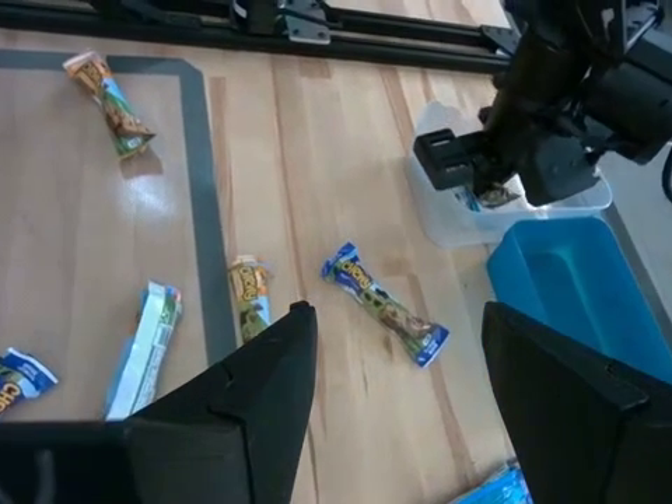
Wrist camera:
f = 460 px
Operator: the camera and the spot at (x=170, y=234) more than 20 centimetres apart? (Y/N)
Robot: Y
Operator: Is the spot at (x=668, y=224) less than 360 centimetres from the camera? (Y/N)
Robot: Y
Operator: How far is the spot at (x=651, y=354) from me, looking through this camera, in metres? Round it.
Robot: It's roughly 0.42 metres from the lens.
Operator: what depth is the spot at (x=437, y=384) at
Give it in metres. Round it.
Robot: I'd say 0.41 metres.
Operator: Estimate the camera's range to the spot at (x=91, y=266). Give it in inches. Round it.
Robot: Around 16 inches.
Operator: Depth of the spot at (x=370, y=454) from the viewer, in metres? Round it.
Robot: Maybe 0.37 metres.
